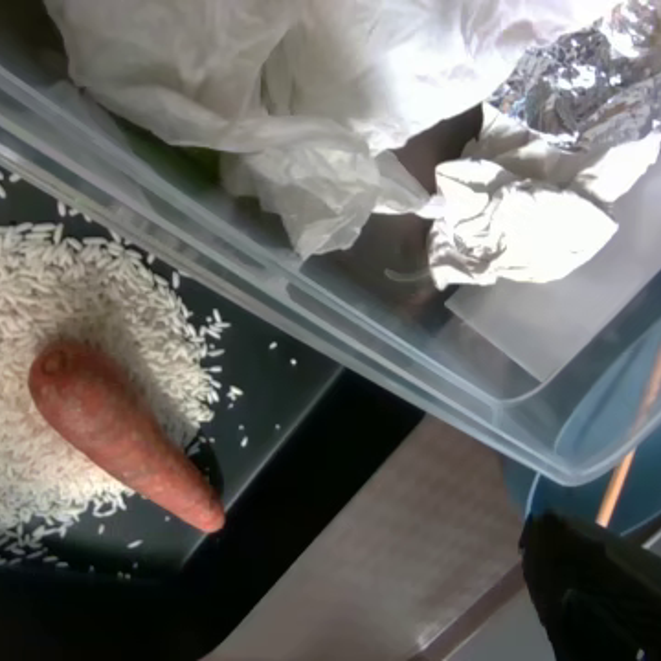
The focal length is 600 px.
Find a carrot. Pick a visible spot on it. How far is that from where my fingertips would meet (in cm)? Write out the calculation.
Where the fingertips would meet: pixel (237, 542), depth: about 9.5 cm
Carrot: pixel (89, 404), depth: about 18.1 cm
Ahead = object depth - fingertip depth = 18.1 - 9.5 = 8.6 cm
Right of the fingertips: about -4.6 cm
Down from the fingertips: about -1.1 cm
Total distance = sqrt(ahead^2 + right^2 + down^2) = sqrt(8.6^2 + (-4.6)^2 + (-1.1)^2) = 9.8 cm
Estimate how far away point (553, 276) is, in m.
0.211
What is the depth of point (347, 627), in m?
0.406
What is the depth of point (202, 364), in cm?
23.0
